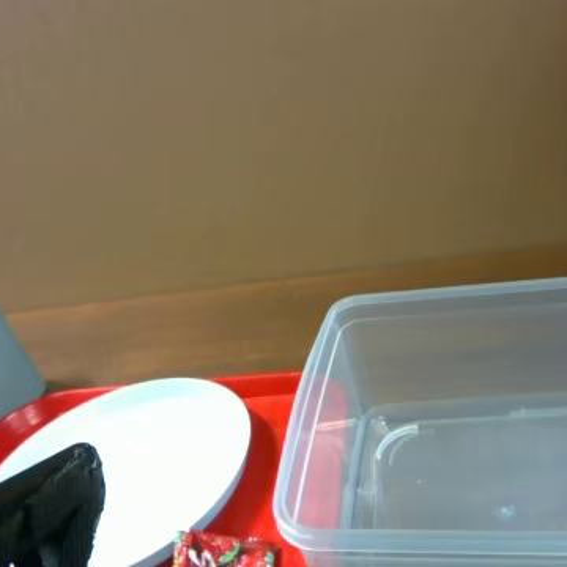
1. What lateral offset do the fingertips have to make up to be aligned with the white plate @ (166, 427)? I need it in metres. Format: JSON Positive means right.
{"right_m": -0.143}
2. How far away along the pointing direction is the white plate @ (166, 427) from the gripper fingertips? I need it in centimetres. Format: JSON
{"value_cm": 24.0}
